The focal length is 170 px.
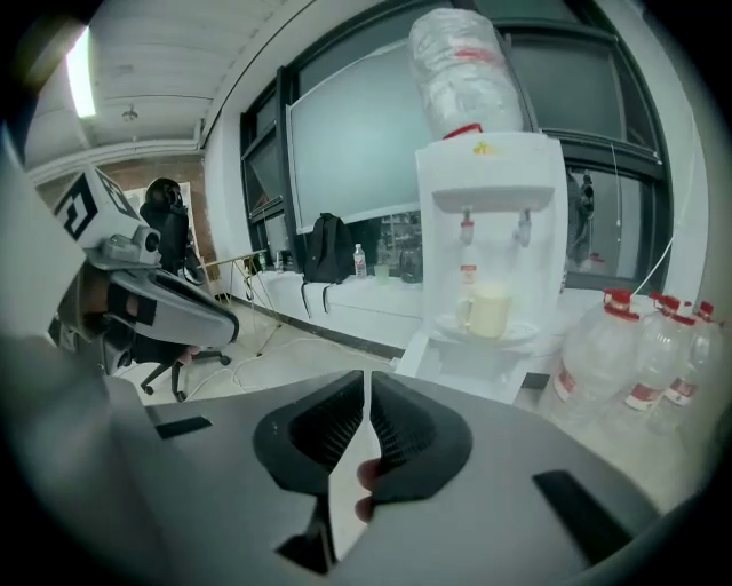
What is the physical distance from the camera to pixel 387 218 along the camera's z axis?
1.103m

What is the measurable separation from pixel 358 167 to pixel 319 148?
43.3 centimetres

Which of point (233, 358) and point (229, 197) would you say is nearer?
point (233, 358)

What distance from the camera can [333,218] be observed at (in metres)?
1.108

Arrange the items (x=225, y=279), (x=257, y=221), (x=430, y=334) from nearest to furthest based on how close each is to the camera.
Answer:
1. (x=430, y=334)
2. (x=257, y=221)
3. (x=225, y=279)

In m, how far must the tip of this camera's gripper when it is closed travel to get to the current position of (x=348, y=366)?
0.887

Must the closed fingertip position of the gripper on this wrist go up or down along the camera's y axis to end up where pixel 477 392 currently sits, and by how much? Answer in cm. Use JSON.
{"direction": "down", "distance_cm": 31.6}

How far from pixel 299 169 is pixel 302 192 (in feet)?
0.709

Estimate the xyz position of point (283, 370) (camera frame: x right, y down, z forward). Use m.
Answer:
(-0.493, 0.490, 0.892)

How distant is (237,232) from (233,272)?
1.806 feet

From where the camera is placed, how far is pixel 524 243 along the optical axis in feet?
0.915

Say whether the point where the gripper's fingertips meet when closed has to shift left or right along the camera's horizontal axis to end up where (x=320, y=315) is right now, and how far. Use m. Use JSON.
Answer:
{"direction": "left", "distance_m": 0.307}

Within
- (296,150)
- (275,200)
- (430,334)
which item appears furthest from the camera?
(275,200)

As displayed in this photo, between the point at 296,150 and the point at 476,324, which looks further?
the point at 296,150

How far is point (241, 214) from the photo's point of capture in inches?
72.11

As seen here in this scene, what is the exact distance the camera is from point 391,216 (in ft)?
3.554

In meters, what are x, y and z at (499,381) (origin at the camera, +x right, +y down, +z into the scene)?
(0.417, 0.303, 0.430)

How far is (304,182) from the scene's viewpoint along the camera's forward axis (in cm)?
132.0

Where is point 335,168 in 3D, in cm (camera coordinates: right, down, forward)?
(-23.6, -86.5, 112.3)

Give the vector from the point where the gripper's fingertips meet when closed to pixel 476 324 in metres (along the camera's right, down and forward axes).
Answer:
(0.224, 0.024, 0.202)

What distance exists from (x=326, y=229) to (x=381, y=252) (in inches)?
16.38

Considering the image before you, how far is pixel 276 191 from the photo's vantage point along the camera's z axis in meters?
1.551

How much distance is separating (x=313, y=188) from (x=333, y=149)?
35.4 cm

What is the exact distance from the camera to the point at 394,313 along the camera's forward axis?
815mm

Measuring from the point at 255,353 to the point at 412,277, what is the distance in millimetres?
1163

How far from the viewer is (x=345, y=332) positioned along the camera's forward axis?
1.042 metres

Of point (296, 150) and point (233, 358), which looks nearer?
point (233, 358)
